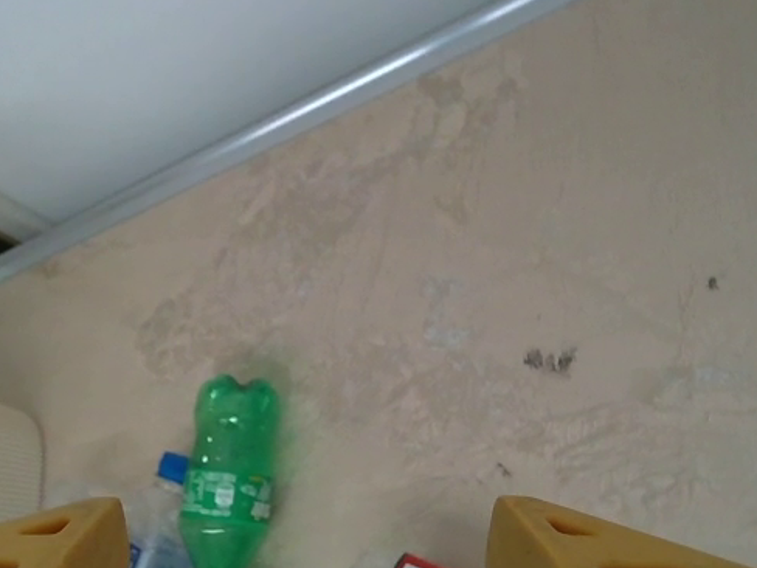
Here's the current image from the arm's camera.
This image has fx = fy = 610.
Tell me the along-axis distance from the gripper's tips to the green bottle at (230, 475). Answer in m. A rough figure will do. 0.24 m
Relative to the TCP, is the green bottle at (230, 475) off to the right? no
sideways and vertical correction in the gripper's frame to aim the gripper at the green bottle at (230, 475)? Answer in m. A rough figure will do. 0.05 m to the left, then 0.21 m down
